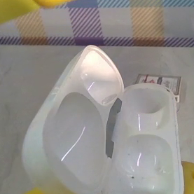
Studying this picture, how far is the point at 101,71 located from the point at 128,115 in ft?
0.059

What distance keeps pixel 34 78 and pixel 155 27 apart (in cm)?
33.9

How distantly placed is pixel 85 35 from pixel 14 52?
198mm

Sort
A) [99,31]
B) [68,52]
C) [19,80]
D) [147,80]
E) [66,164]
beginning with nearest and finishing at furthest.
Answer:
[66,164], [147,80], [19,80], [68,52], [99,31]

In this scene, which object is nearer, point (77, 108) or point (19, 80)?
point (77, 108)

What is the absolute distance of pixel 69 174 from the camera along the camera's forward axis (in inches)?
2.33

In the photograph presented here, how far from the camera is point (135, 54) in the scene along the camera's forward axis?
2.184ft

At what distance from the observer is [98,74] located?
9.3 cm

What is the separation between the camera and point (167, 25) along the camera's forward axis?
711mm

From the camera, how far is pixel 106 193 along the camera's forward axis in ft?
0.216

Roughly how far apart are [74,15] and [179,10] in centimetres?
29.3

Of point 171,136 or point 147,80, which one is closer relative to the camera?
point 171,136

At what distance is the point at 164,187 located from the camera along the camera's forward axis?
0.066 m

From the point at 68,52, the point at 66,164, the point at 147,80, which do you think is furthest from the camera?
the point at 68,52

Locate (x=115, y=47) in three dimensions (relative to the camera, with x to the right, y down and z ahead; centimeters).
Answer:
(4.9, -12.9, 70.6)

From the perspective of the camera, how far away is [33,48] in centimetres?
76.9

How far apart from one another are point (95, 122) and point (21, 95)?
55.2 centimetres

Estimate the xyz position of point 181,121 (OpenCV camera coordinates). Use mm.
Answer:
(147, 43, 466)

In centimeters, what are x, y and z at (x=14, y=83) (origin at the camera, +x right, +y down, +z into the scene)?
(-18.1, -3.1, 64.6)

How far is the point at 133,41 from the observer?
77.4 cm

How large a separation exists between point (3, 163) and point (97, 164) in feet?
1.425

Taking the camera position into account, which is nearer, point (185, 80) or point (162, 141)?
point (162, 141)

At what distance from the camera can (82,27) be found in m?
0.795
